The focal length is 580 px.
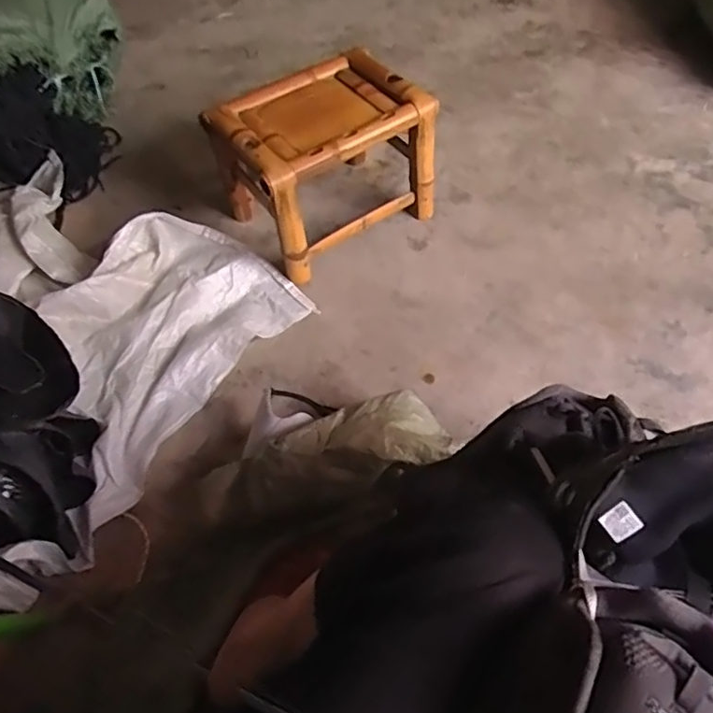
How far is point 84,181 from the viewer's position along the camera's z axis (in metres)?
1.428

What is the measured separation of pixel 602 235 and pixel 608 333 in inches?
10.50

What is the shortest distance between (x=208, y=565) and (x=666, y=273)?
38.32 inches

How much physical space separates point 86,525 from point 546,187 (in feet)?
3.685

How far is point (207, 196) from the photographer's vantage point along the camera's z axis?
5.589 ft

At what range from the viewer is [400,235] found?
1228mm

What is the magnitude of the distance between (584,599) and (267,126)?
97.2 centimetres

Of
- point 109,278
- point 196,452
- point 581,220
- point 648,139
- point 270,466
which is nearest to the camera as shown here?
point 270,466

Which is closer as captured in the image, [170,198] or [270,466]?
[270,466]

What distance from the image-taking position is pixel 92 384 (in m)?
1.024

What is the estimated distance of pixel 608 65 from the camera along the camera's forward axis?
1.570 metres

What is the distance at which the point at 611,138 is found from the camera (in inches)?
54.00

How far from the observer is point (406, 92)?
1069 millimetres

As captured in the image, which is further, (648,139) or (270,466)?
(648,139)

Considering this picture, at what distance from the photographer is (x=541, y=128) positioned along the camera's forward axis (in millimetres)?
1422

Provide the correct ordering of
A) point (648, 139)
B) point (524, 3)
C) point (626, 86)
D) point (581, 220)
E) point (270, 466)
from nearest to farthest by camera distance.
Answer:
point (270, 466), point (581, 220), point (648, 139), point (626, 86), point (524, 3)

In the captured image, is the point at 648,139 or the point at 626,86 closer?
the point at 648,139

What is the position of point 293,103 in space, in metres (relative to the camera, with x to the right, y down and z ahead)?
(-0.122, -0.495, 1.134)

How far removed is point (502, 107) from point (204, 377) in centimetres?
104.6

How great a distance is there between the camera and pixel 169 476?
933mm

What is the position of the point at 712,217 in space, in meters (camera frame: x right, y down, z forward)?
(0.741, -0.290, 1.206)

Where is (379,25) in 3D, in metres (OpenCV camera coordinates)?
(0.076, -1.072, 1.879)

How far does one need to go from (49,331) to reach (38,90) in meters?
0.906
